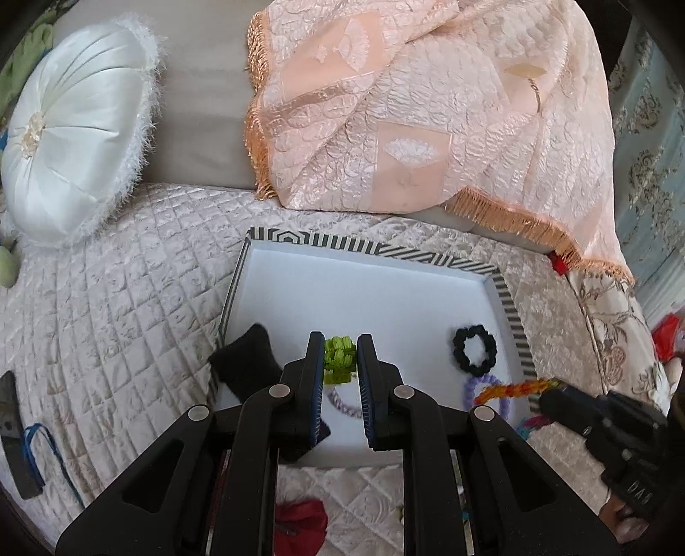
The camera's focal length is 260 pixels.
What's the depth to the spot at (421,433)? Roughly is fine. 6 cm
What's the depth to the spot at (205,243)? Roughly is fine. 30 cm
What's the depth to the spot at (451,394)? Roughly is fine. 24 cm
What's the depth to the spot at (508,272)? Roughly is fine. 39 cm
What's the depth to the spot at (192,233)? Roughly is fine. 31 cm
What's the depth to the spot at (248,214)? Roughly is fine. 35 cm
